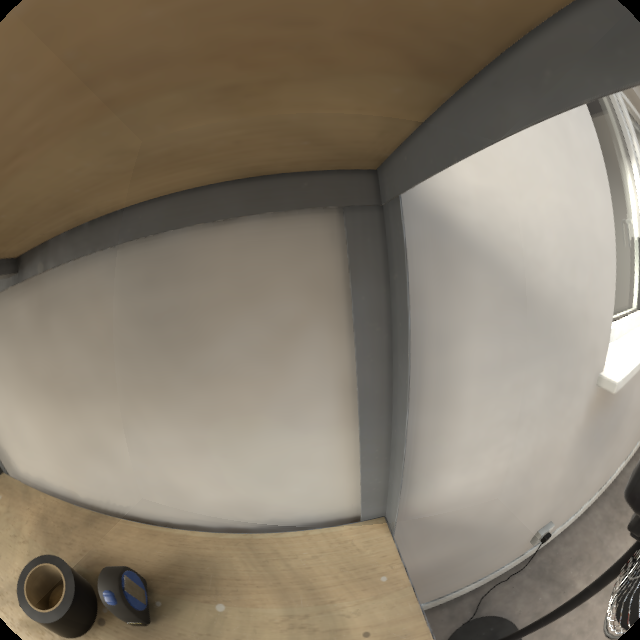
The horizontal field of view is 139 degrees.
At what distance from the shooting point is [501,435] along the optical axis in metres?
0.317

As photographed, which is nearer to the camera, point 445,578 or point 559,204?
point 559,204

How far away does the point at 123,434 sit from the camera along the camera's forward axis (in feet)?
0.817

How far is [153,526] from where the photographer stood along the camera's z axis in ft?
0.841

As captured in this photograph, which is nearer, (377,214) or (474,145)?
(474,145)

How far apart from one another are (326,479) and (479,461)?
248mm

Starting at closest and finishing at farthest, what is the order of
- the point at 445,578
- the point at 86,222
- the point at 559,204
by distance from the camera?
the point at 86,222
the point at 559,204
the point at 445,578

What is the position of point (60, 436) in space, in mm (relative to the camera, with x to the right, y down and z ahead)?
(-408, 183, 239)

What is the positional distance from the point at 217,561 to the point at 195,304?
32.6 centimetres

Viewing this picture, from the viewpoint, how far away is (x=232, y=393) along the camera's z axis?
252mm

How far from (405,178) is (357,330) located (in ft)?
0.432

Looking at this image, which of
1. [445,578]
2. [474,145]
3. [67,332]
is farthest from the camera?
[445,578]

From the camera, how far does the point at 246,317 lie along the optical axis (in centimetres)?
23.9

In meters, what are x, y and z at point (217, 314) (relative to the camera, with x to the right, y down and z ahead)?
(-0.096, -0.005, 0.235)

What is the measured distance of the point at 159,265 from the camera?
0.218m

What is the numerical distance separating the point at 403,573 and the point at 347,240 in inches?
14.49

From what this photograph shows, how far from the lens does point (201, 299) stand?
23.0 centimetres

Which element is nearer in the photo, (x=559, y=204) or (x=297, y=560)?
(x=297, y=560)

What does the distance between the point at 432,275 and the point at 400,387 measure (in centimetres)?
11.7

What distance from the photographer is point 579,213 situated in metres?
0.258

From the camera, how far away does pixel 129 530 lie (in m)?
0.235

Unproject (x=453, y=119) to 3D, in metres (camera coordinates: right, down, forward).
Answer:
(0.063, -0.095, 0.088)

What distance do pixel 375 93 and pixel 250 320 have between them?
0.205 m
